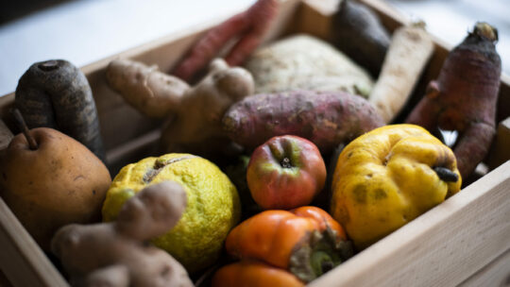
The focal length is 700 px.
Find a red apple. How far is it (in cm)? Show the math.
Location: (285, 173)
Edge pixels: (249, 190), (321, 157)
Size in pixels = sqrt((321 - 249)^2 + (190 - 157)^2) = 79 px
Actual size ≈ 5.7 cm
Depth = focal length * actual size / size in pixels = 700 * 5.7 / 79 = 50.5 cm
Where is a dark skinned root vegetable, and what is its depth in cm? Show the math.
Location: (300, 117)
Edge pixels: (223, 119), (380, 117)
Size in pixels = sqrt((380 - 223)^2 + (119 - 117)^2) = 157 px
Actual size ≈ 12.7 cm
Depth = focal length * actual size / size in pixels = 700 * 12.7 / 157 = 56.6 cm
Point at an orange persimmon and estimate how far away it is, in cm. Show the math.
Location: (292, 241)
Edge pixels: (228, 236), (350, 245)
Size in pixels = sqrt((350 - 228)^2 + (245 - 236)^2) = 122 px
Actual size ≈ 8.3 cm
Depth = focal length * actual size / size in pixels = 700 * 8.3 / 122 = 47.6 cm
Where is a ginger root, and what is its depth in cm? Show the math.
Location: (186, 102)
Edge pixels: (109, 83), (224, 111)
Size in pixels = sqrt((224 - 109)^2 + (111 - 83)^2) = 118 px
Actual size ≈ 10.2 cm
Depth = focal length * actual size / size in pixels = 700 * 10.2 / 118 = 60.5 cm
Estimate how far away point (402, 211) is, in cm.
48.2
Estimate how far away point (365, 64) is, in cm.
70.1
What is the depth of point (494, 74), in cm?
58.0
